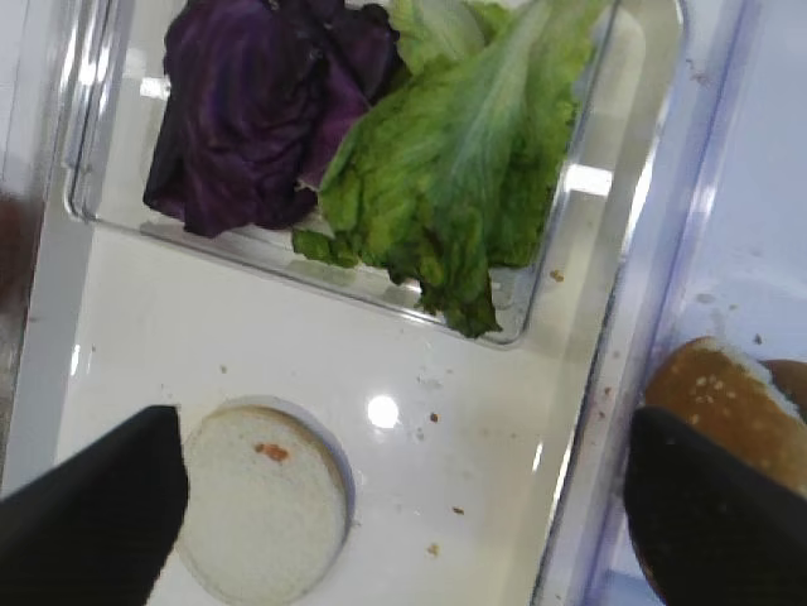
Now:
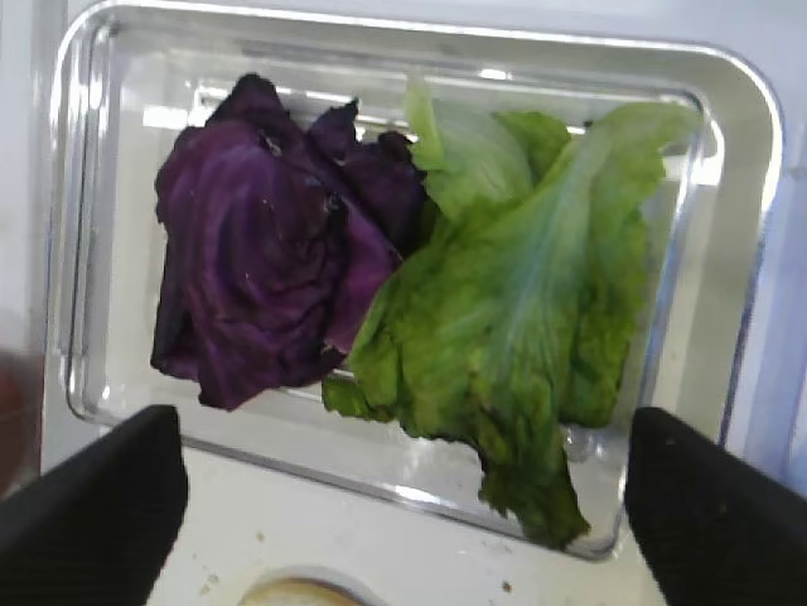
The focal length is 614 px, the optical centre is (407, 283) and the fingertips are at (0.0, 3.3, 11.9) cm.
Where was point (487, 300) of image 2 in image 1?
[438, 133]
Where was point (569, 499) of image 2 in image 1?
[488, 310]
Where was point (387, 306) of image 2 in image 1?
[355, 144]
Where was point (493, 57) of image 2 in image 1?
out of view
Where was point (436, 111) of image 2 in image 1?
out of view
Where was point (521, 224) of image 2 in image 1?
[472, 72]
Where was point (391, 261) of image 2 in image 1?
[362, 109]
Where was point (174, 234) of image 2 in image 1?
[178, 79]
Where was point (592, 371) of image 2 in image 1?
[518, 218]
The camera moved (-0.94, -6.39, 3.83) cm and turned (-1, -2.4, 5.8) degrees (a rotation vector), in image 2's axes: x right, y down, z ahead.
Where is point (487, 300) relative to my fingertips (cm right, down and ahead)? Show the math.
Match in image 1: (438, 133)
Lens distortion: small
Without the rotation = (438, 133) rotated by (1, 2.4, -5.8) degrees = (448, 118)
Shift in y = 118 − 300 = -182 px
Pixels from centre = 118 − 283 = -165 px
Depth = (focal length × move down − pixels from centre × move ahead) / shift = (614 × (-6.39) − (-165) × 3.83) / (-182) = (-3923.46 − (-631.95)) / (-182) = -3291.51 / (-182) = 18.1 cm
Right of the camera = (x − centre x) × depth / focal length = (487 − 407) × 18.1 / 614 = 2.4 cm
Down from the camera = (y − centre y) × depth / focal length = (300 − 283) × 18.1 / 614 = 0.5 cm
From the fingertips = (right, down, depth) − fingertips = (2.4, 0.5, 18.1) − (0.0, 3.3, 11.9) = (2.4, -2.8, 6.2) cm
Is that point where the fingertips would close? no
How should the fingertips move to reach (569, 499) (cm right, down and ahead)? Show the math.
Match in image 1: (488, 310)
Lens distortion: small
Without the rotation = (488, 310) rotated by (1, 2.4, -5.8) degrees = (516, 290)
Shift in y = 290 − 499 = -209 px
Pixels from centre = 290 − 283 = 7 px
Depth = (focal length × move down − pixels from centre × move ahead) / shift = (614 × (-6.39) − 7 × 3.83) / (-209) = (-3923.46 − 26.81) / (-209) = -3950.27 / (-209) = 18.9 cm
Right of the camera = (x − centre x) × depth / focal length = (569 − 407) × 18.9 / 614 = 5.0 cm
Down from the camera = (y − centre y) × depth / focal length = (499 − 283) × 18.9 / 614 = 6.6 cm
From the fingertips = (right, down, depth) − fingertips = (5.0, 6.6, 18.9) − (0.0, 3.3, 11.9) = (5.0, 3.3, 7.0) cm
Is that point where the fingertips would close? no
